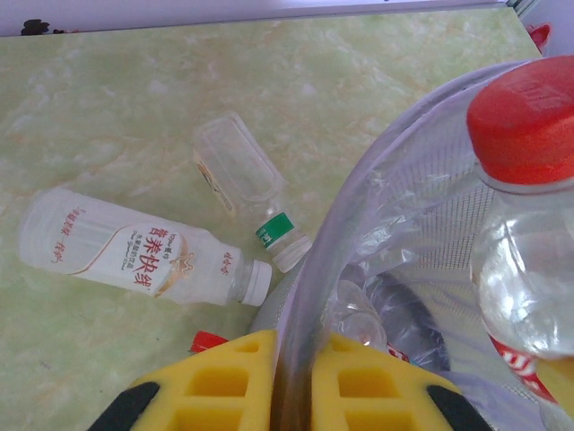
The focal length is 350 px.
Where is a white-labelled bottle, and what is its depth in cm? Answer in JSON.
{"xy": [74, 233], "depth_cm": 27.1}
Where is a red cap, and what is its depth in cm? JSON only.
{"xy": [204, 340], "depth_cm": 29.0}
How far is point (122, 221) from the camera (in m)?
0.28
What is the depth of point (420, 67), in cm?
52.2
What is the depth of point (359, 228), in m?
0.08
